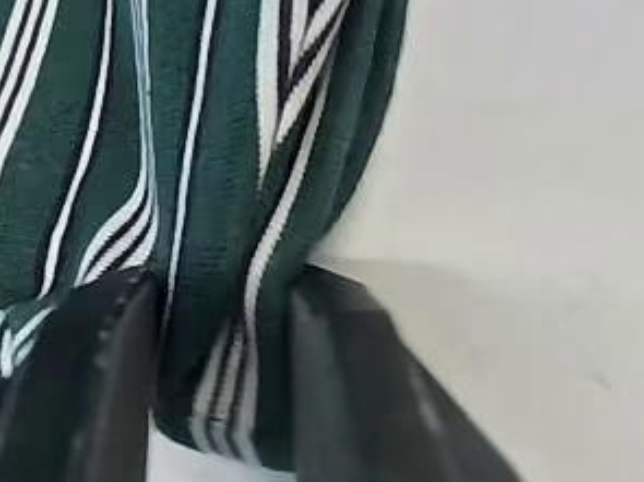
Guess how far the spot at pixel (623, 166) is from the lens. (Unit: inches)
About 3.3 inches
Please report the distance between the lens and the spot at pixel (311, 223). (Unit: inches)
About 3.6 inches
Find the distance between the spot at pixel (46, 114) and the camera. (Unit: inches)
About 4.8 inches
